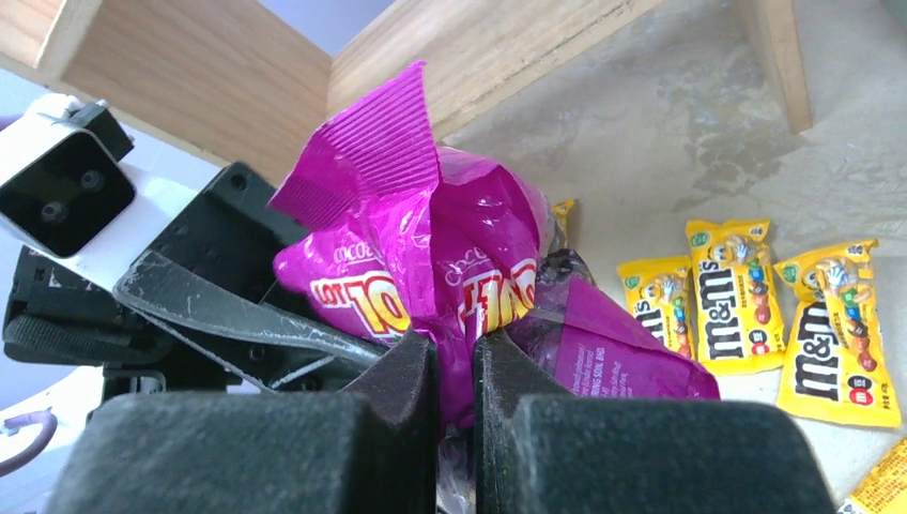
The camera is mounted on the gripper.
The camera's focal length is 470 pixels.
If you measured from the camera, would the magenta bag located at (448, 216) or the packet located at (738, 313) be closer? the magenta bag
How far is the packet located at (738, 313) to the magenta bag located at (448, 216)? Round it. around 13 inches
